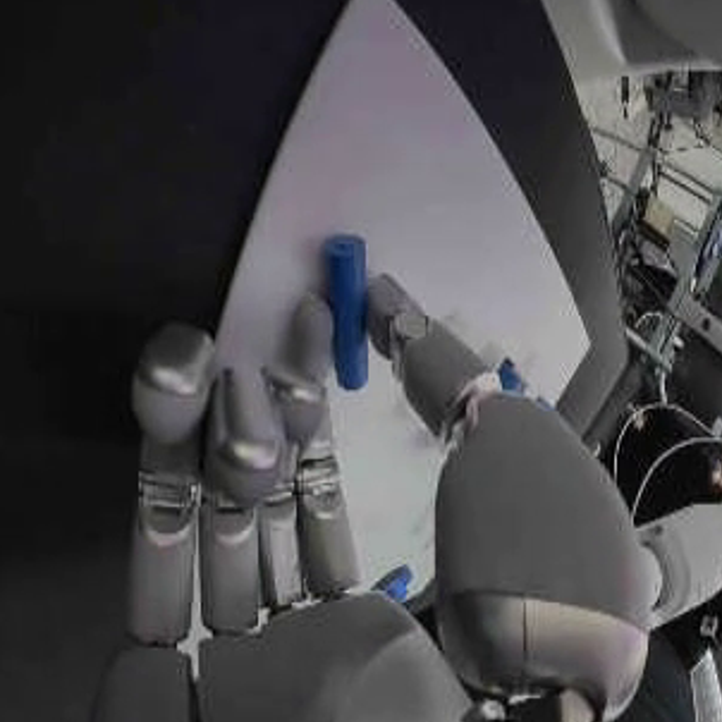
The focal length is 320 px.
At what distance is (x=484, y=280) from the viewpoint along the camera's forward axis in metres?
0.169

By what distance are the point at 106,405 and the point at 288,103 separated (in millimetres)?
105

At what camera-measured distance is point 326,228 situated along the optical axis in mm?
111

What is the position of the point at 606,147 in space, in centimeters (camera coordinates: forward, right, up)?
(151.3, 150.0, 111.3)

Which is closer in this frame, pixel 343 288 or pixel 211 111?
pixel 211 111

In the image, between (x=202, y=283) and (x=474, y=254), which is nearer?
(x=202, y=283)

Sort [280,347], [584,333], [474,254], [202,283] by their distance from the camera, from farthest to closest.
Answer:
1. [584,333]
2. [474,254]
3. [280,347]
4. [202,283]

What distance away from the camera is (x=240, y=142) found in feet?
0.287

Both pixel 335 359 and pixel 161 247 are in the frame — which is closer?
pixel 161 247

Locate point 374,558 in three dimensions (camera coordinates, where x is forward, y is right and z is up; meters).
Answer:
(0.268, 0.012, -0.143)

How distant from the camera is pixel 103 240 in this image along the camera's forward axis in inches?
3.04

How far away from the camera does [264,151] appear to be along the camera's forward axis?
9.2 cm

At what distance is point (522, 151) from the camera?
0.143 m

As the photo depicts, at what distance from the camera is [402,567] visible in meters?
0.319

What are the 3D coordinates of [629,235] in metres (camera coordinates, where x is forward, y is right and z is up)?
(0.989, 1.060, 0.433)

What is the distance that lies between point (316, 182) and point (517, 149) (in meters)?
0.109

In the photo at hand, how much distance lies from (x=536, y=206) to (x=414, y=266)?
94mm

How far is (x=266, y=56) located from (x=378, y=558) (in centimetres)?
29.8

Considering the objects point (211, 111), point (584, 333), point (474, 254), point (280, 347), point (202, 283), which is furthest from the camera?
point (584, 333)

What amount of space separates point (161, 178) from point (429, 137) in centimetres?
9.5

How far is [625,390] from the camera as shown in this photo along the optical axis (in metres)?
1.156

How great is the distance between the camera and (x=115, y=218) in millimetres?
77

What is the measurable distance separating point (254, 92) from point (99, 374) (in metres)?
0.091
